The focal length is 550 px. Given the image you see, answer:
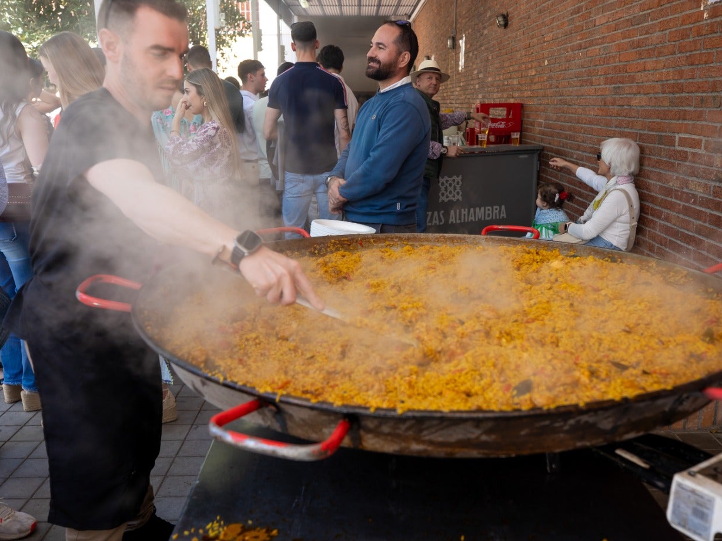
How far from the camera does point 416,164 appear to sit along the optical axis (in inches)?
141

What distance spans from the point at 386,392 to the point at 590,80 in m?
4.58

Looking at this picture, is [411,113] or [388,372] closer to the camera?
[388,372]

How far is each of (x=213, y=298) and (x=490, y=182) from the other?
15.6 feet

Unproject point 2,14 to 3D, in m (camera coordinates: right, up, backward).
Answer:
(-5.38, 3.84, -8.39)

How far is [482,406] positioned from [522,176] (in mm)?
5580

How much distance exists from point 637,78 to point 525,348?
11.2 feet

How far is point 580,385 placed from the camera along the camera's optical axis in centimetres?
121

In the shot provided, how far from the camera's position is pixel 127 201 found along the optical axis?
59.4 inches

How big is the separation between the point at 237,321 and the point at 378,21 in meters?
18.9

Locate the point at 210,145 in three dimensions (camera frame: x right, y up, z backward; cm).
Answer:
(-134, 112, -497)

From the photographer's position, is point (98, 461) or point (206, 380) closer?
point (206, 380)

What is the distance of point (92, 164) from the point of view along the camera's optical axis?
61.8 inches

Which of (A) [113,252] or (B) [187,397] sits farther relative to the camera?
(B) [187,397]

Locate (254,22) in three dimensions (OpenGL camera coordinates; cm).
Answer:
(-270, 631, -1407)

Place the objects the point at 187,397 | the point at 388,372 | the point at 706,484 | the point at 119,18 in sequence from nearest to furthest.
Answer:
the point at 706,484
the point at 388,372
the point at 119,18
the point at 187,397

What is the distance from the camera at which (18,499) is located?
114 inches

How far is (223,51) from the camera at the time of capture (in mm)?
15964

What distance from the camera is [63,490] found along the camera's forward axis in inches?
73.0

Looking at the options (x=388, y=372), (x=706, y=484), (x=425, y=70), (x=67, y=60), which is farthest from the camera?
(x=425, y=70)

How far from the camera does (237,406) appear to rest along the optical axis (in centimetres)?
120

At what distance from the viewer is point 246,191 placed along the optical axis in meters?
5.77

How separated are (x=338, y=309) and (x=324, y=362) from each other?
13.7 inches
